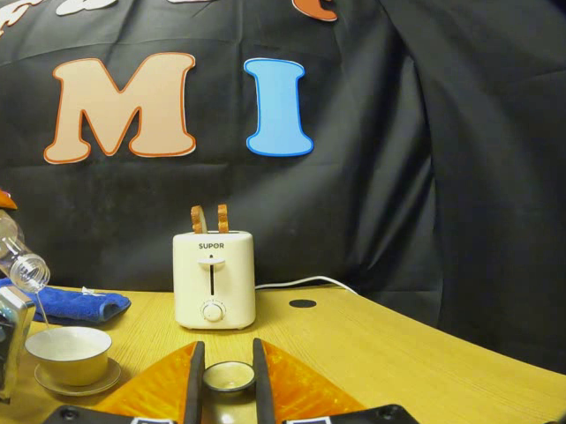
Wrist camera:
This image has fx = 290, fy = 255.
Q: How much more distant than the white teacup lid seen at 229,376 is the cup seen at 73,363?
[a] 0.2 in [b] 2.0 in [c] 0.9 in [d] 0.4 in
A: b
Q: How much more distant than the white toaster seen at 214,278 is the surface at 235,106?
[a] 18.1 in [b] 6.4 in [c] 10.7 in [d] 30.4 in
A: c
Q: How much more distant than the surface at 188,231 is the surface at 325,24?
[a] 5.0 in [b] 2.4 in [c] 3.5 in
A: a
